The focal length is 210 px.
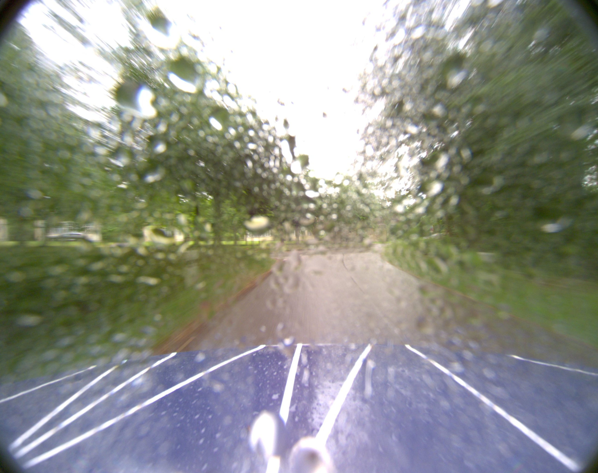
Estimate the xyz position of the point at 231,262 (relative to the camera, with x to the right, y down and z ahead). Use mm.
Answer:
(-3291, 1156, 10124)

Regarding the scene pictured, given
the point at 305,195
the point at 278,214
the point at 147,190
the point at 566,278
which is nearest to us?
the point at 566,278

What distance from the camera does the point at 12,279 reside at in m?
3.70

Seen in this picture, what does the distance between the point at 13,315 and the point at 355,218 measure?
1669 inches

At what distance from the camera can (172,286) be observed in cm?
629

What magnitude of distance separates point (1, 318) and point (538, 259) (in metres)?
13.7

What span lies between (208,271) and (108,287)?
10.2 ft

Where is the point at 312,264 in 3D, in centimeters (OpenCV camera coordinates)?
(83, 177, 1450)

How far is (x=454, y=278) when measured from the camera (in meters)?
6.89

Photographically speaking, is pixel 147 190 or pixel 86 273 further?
pixel 147 190

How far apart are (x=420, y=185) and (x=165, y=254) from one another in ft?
71.1

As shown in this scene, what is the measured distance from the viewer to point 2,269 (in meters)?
4.34

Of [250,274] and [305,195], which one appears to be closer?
[250,274]

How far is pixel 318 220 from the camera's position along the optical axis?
4381cm

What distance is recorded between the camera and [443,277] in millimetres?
7166

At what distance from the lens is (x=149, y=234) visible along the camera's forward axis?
44.5 m

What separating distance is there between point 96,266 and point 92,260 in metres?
1.58

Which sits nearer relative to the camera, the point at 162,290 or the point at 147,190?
the point at 162,290

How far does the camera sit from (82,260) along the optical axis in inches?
240

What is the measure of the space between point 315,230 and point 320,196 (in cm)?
765

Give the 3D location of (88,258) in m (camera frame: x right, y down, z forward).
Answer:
(-6.80, 0.62, 6.75)

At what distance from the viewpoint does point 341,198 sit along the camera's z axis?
41572 millimetres

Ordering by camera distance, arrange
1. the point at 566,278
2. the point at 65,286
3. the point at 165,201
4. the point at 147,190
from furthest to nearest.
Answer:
1. the point at 165,201
2. the point at 147,190
3. the point at 566,278
4. the point at 65,286
